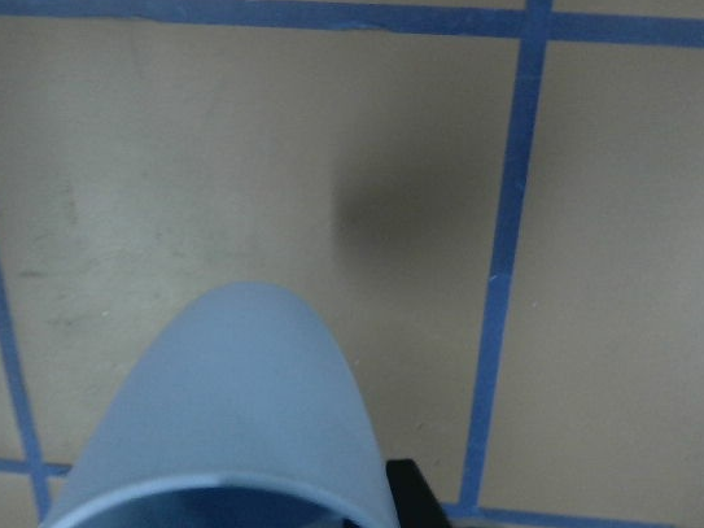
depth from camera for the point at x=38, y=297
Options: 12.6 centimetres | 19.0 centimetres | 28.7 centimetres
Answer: 28.7 centimetres
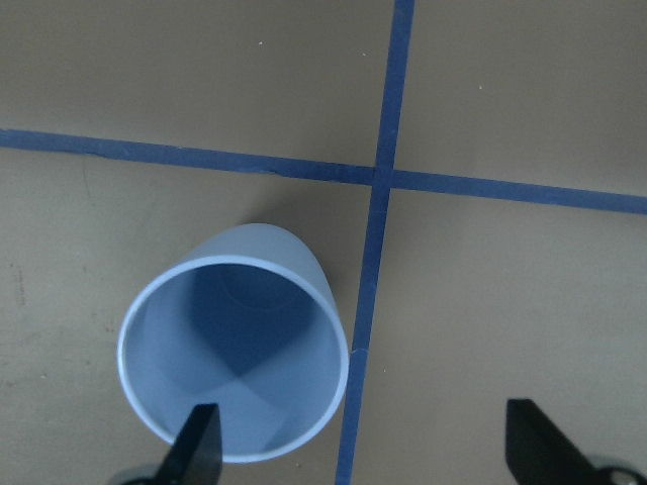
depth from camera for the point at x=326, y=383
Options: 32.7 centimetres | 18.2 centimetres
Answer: 18.2 centimetres
